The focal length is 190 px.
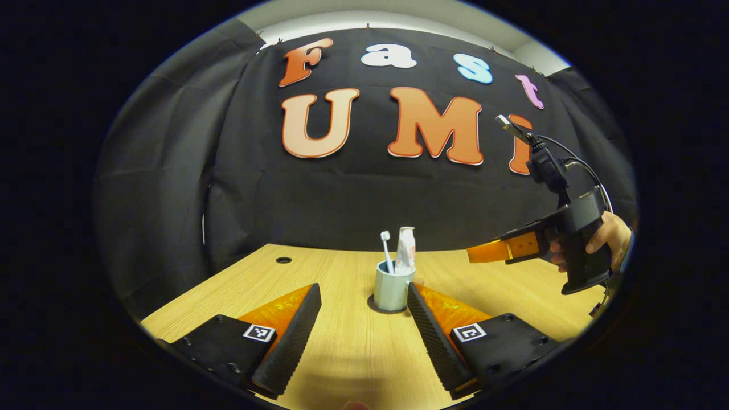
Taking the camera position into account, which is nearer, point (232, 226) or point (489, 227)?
point (232, 226)

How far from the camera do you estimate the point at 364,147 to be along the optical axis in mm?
650

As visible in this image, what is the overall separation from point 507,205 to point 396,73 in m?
0.85

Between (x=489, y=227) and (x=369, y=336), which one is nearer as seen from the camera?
(x=369, y=336)

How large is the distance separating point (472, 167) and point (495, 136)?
0.751ft

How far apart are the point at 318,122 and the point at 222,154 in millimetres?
423

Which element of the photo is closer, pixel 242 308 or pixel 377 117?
pixel 242 308

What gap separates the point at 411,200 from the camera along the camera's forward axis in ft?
2.28

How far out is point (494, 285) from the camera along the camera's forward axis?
0.41 meters

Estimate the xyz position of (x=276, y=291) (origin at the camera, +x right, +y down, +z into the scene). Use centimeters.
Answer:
(-23.1, 24.0, 39.3)

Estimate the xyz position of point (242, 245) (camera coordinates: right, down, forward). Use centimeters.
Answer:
(-52.3, 17.0, 64.4)

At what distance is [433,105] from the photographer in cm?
58.3

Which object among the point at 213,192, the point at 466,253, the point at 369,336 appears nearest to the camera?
the point at 369,336

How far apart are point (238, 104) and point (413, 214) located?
0.96m

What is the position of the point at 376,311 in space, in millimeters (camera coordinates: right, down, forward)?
(27, 258, 350)

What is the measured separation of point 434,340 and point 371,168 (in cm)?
65.2

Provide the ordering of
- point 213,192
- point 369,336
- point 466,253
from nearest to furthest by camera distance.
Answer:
point 369,336 → point 213,192 → point 466,253

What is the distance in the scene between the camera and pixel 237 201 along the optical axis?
61.9 centimetres

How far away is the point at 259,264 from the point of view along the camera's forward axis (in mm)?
528

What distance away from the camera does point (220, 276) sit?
388mm

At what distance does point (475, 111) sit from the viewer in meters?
0.57

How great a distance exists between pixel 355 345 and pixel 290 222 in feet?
2.01

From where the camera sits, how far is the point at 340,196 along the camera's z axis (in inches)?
27.51
